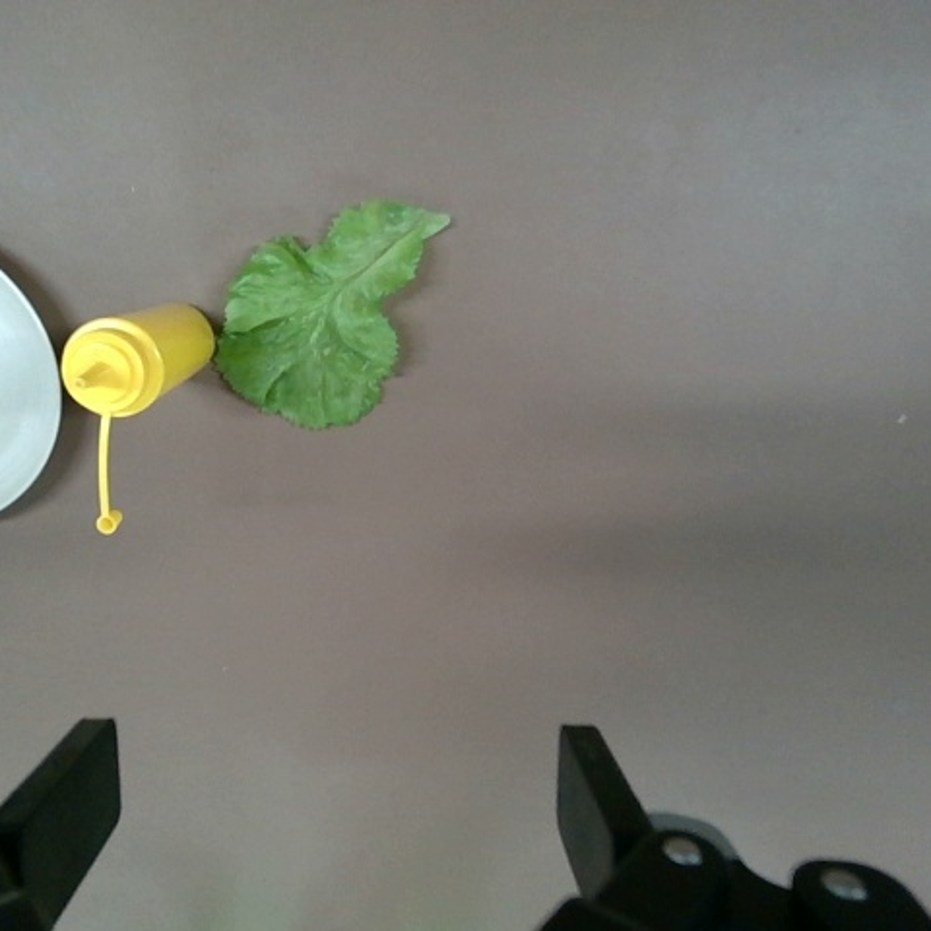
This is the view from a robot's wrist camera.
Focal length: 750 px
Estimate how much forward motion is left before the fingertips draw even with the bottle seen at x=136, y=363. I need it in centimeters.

19.6

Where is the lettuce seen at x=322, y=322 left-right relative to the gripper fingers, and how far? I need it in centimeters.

left by 3.2

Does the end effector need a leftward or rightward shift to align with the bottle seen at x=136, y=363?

left

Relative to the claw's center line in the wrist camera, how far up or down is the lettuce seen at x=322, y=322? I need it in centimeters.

up by 11.5

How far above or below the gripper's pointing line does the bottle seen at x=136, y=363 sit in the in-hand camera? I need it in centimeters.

up by 8.7

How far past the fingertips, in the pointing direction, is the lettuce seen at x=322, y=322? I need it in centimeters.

32.7

